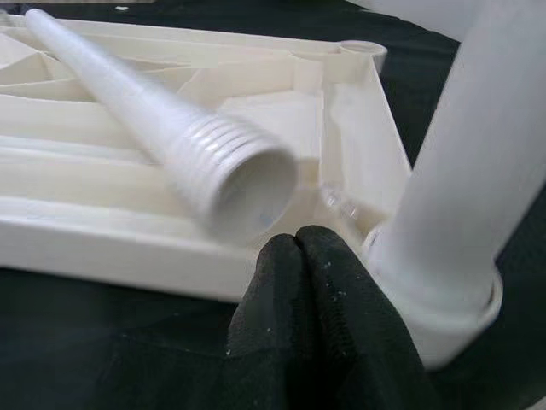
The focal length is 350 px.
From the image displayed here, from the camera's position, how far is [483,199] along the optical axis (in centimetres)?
9.8

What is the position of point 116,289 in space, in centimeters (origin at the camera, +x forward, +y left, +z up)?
(15.9, 7.3, -3.9)

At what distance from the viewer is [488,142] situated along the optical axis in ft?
0.304

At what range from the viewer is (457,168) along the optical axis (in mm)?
99

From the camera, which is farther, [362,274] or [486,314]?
[486,314]

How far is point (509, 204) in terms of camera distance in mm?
98

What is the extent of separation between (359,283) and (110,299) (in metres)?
0.130

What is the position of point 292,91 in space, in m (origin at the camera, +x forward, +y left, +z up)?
(0.311, -0.016, 0.102)

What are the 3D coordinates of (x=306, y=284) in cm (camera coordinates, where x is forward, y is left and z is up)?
(7.2, -0.7, -1.6)

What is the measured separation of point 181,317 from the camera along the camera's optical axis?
15.0 centimetres

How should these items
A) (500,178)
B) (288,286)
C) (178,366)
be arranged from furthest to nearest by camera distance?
(178,366) > (500,178) > (288,286)

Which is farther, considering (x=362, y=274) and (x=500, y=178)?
(x=500, y=178)

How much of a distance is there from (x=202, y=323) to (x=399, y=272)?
84 mm

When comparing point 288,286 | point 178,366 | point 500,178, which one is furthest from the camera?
point 178,366

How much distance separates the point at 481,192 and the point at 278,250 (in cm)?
6.2

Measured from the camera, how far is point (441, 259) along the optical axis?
112 mm

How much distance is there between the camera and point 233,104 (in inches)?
11.22

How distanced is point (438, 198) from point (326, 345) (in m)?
0.065

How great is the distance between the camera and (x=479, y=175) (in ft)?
0.316

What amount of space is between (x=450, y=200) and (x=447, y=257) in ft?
0.067

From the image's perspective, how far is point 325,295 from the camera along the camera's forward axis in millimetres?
67
